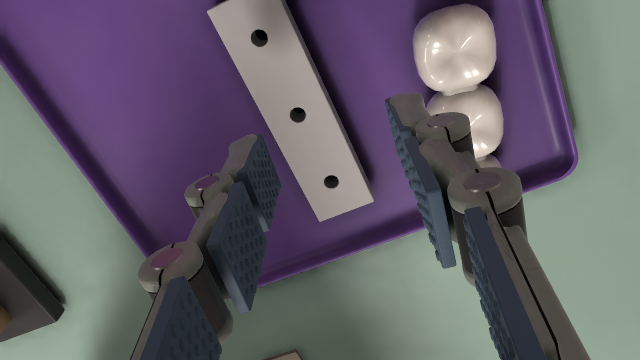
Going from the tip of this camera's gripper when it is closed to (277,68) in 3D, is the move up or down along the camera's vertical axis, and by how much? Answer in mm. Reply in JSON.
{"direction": "up", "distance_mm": 47}

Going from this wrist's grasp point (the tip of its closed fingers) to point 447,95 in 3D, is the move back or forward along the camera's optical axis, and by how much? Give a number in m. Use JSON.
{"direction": "forward", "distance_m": 0.056}

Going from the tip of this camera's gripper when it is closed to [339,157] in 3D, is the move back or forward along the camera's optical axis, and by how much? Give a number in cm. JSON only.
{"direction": "forward", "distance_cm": 7.6}

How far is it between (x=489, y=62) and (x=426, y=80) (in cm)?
2.8

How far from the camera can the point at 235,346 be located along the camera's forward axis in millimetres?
332

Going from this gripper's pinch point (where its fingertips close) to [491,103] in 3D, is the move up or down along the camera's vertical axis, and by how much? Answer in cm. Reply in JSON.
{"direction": "up", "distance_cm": 3.1}

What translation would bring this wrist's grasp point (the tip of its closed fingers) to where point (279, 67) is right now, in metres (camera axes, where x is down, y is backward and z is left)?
(-0.048, -0.055, 0.023)

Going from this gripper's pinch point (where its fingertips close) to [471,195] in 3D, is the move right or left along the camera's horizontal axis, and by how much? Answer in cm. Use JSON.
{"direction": "right", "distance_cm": 2.9}

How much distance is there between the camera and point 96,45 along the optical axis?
23.7 cm

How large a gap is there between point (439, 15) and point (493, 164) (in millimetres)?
78

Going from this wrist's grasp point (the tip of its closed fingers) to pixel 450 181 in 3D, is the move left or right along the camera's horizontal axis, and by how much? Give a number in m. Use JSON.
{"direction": "right", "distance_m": 0.029}

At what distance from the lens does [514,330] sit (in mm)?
73

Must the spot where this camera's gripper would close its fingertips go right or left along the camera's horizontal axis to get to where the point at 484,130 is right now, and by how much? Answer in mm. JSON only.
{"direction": "right", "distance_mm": 74}

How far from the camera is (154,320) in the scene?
101 mm

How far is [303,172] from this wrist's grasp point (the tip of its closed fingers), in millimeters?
81

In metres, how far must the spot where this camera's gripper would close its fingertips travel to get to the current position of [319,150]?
0.075

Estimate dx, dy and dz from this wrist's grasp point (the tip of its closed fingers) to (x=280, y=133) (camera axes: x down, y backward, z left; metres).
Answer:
(-0.019, -0.070, 0.023)

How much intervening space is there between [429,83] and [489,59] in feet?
0.090

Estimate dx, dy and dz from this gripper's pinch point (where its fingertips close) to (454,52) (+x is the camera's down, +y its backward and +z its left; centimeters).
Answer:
(-5.2, -4.4, -5.5)

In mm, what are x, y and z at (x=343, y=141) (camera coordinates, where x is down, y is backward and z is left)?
(-19, -242, -12)
